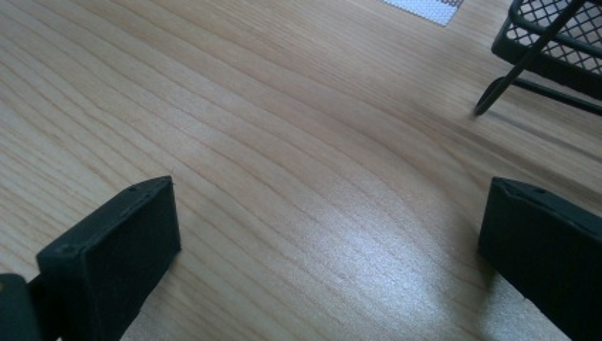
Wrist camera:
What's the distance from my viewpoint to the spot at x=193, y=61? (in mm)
Around 131 mm.
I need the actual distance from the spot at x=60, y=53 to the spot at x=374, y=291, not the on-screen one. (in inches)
Around 6.3 in.
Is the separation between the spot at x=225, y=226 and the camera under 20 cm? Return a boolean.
True
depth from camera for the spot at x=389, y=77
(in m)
Around 0.127 m.
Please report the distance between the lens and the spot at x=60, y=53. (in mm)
Around 134 mm.
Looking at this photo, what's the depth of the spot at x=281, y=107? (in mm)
Around 121 mm.
